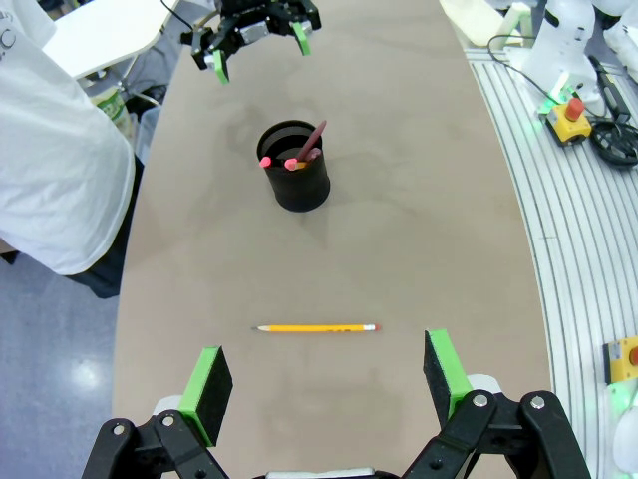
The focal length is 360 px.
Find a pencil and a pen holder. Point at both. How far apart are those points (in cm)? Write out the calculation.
Pencil: pixel (273, 328), depth ~ 45.0 cm
Pen holder: pixel (302, 190), depth ~ 46.0 cm
Gap in the image plane ~ 18.0 cm
Depth gap = 46.0 - 45.0 = 1.0 cm
Straight-line distance = sqrt(gap in the image plane**2 + depth gap**2) = sqrt(18.0**2 + 1.0**2) = 18.0 cm
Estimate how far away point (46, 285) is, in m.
1.639
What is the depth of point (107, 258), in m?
0.626
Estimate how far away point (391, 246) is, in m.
0.475
